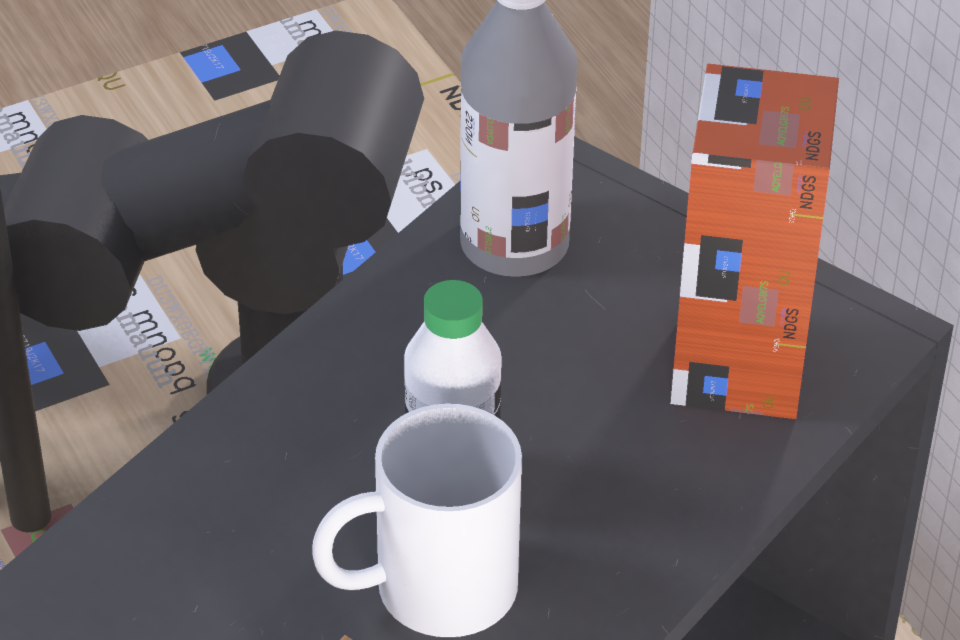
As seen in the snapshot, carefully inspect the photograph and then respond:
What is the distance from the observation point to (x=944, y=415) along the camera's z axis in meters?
2.215

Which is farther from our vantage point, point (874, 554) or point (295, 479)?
point (874, 554)

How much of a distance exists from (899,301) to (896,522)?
0.164 metres

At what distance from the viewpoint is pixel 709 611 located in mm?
1756

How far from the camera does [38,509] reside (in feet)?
5.942

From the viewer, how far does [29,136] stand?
212.1 cm

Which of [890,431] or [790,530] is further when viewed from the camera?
[790,530]

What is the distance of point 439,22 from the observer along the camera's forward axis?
3212 mm

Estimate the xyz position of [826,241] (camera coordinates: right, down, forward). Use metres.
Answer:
(0.300, -0.068, 2.300)

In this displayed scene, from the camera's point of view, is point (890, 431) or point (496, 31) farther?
point (890, 431)

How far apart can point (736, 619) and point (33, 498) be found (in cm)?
48.1

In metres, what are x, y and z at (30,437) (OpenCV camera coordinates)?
(-0.299, 0.078, 1.764)

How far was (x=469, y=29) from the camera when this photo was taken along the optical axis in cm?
320.3

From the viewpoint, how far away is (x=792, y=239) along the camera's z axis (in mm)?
1393

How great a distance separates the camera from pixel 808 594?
1.744 m

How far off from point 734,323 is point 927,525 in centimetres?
91.7

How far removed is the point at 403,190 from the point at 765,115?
724mm
